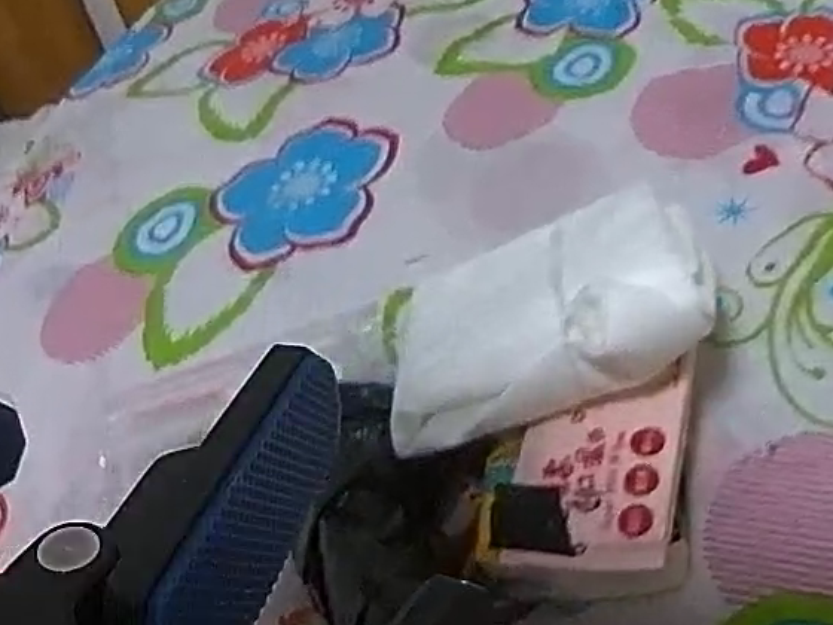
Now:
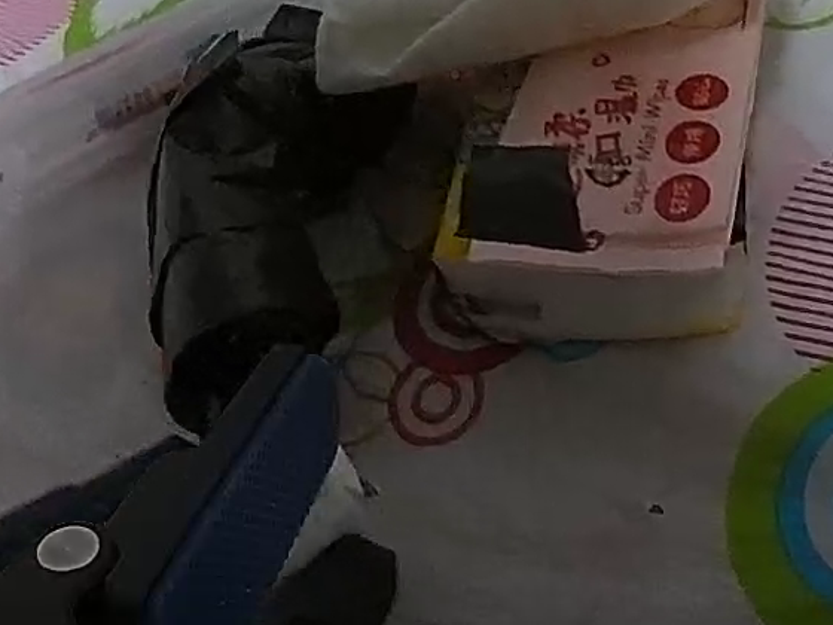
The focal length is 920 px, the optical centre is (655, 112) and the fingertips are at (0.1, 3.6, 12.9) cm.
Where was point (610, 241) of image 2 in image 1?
[590, 550]
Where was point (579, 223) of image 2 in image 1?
[569, 539]
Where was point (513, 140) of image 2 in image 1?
[523, 479]
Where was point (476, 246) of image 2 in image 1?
[503, 554]
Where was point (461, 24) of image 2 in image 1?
[494, 411]
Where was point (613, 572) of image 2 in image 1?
out of view
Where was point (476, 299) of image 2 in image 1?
[504, 579]
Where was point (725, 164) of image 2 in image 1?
[663, 495]
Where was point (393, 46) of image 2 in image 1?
[449, 427]
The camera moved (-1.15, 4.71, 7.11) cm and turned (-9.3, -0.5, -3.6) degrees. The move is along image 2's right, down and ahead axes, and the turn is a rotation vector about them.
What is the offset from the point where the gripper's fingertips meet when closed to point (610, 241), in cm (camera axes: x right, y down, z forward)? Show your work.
Match in image 1: (590, 550)
Lens distortion: too large to triangulate
Depth by eye ≈ 13.6 cm
Right of the camera = (x - centre x) · depth / focal length = (610 - 655) · 13.6 / 920 = -0.7 cm
Down from the camera = (y - centre y) · depth / focal length = (241 - 112) · 13.6 / 920 = 1.9 cm
From the fingertips = (right, down, depth) - fingertips = (-0.7, 1.9, 13.6) - (0.1, 3.6, 12.9) = (-0.8, -1.7, 0.7) cm
If I closed now, would that point be between the fingertips? maybe
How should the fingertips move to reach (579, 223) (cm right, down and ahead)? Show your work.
Match in image 1: (569, 539)
Lens distortion: too large to triangulate
Depth by eye ≈ 13.9 cm
Right of the camera = (x - centre x) · depth / focal length = (579 - 655) · 13.9 / 920 = -1.1 cm
Down from the camera = (y - centre y) · depth / focal length = (223 - 112) · 13.9 / 920 = 1.7 cm
From the fingertips = (right, down, depth) - fingertips = (-1.1, 1.7, 13.9) - (0.1, 3.6, 12.9) = (-1.2, -1.9, 1.0) cm
If I closed now, would that point be between the fingertips? maybe
